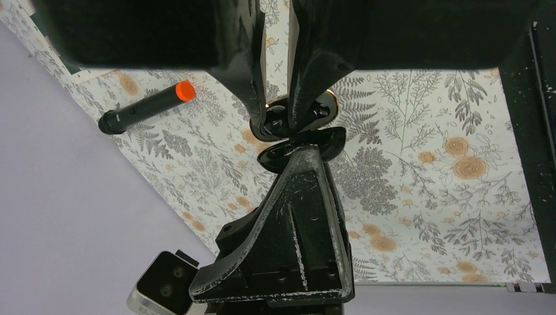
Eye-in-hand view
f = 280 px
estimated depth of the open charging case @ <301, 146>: 15.0 cm
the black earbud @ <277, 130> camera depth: 14.9 cm
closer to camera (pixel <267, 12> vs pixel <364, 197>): pixel <267, 12>
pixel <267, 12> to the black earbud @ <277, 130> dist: 27.1 cm
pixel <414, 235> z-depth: 49.6 cm
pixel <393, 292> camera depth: 64.0 cm
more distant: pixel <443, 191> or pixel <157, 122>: pixel <157, 122>
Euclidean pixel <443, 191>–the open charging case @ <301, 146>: 36.7 cm
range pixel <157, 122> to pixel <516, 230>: 63.2 cm
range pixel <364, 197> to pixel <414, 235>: 11.6 cm
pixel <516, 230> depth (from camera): 41.8 cm
